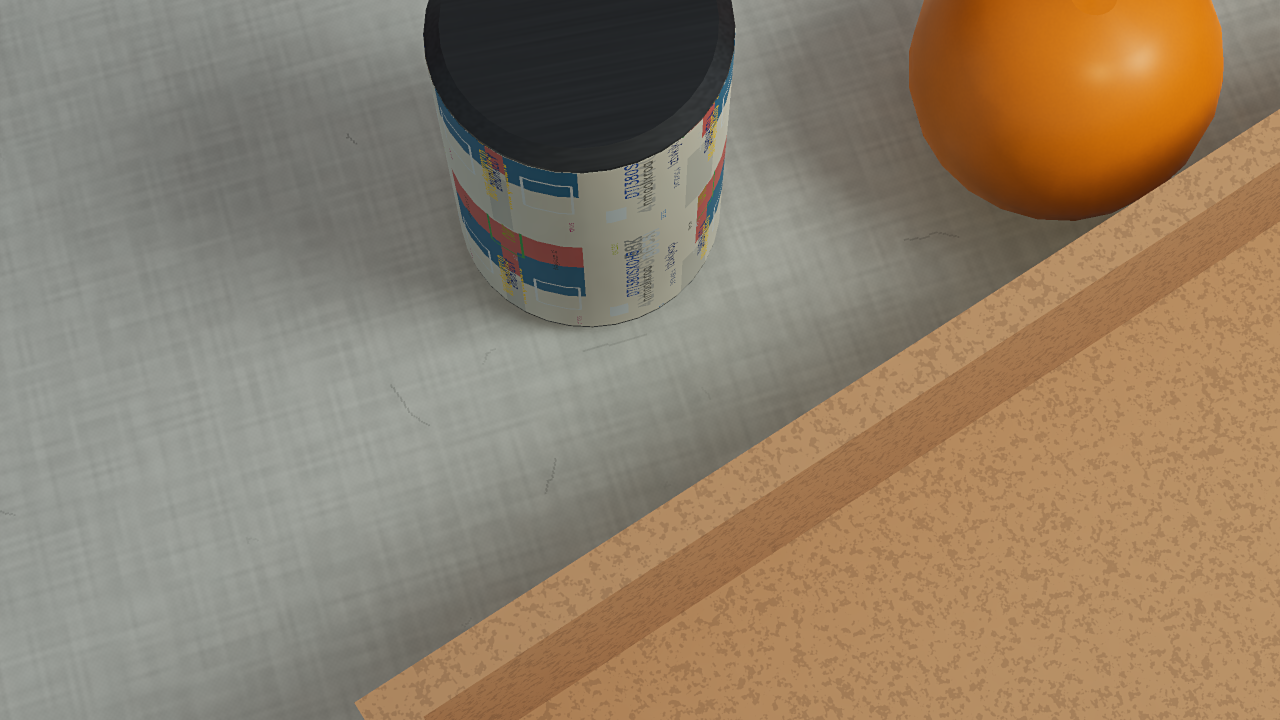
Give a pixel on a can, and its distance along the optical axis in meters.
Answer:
(584,145), 0.457 meters

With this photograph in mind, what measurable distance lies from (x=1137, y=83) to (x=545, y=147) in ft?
0.516

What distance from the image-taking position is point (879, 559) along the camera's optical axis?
1.750 feet

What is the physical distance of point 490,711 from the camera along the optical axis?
48.8 cm

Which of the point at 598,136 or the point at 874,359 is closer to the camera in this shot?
the point at 598,136

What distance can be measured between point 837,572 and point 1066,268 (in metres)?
0.106

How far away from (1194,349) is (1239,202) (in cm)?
6.0

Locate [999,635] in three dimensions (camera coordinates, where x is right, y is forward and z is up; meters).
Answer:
(0.095, 0.526, -0.073)

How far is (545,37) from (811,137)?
0.441 feet

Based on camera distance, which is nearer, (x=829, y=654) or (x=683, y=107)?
(x=683, y=107)

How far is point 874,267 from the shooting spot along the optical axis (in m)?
0.565

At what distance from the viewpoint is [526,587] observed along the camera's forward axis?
534 mm

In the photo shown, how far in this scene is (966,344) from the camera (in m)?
0.477

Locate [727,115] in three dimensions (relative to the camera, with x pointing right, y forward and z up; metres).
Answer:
(0.022, 0.497, 0.061)

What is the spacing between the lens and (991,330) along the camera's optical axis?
47.9 cm

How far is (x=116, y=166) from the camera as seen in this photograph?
0.576 metres

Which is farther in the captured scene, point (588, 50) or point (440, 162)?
point (440, 162)

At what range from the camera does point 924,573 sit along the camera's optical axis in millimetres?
532
